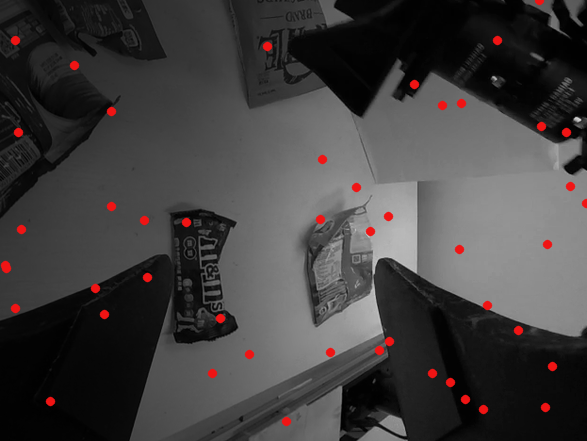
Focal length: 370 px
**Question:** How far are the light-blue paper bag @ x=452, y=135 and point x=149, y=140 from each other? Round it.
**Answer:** About 42 cm.

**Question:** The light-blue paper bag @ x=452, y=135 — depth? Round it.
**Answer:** About 53 cm.

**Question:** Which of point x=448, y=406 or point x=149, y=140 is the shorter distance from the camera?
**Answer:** Point x=448, y=406.

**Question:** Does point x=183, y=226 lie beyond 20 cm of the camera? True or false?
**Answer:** True.

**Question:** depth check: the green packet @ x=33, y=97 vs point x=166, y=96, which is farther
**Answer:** Point x=166, y=96.

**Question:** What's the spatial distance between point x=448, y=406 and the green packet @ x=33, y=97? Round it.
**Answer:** About 26 cm.

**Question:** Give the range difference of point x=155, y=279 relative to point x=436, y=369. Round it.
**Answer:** About 4 cm.

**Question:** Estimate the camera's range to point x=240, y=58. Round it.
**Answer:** About 41 cm.

